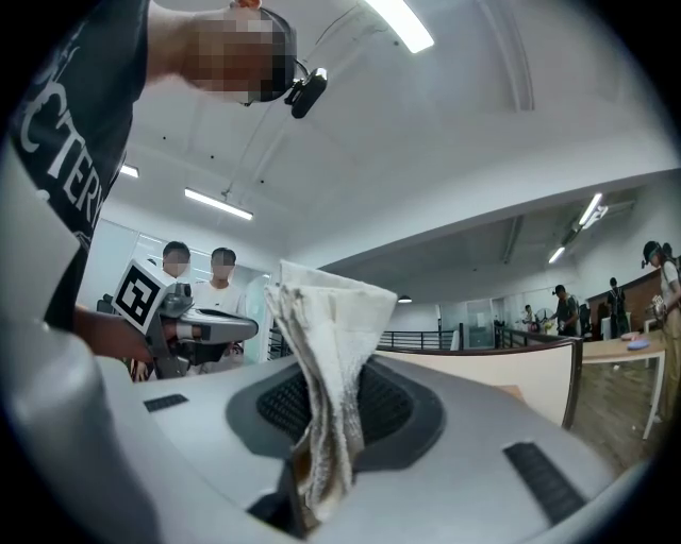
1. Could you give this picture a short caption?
Gripper holding a folded white cloth
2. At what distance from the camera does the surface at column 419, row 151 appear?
Approximately 1.78 m.
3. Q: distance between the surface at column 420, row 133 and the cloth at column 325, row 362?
It's about 2.95 m.
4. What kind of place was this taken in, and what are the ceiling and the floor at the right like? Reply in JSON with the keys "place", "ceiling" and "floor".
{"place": "large indoor workspace", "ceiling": "white with long strip lights", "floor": "brown, wood-look"}
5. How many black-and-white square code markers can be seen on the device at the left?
One
